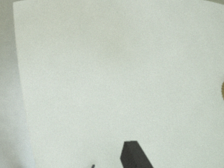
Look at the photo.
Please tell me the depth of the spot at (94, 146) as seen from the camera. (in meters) 0.222 meters
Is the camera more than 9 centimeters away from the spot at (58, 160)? yes
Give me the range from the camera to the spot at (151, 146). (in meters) 0.248 meters
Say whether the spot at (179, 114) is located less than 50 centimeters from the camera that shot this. yes
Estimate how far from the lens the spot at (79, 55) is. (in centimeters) 24.0 centimeters
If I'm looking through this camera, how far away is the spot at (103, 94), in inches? 9.4 inches
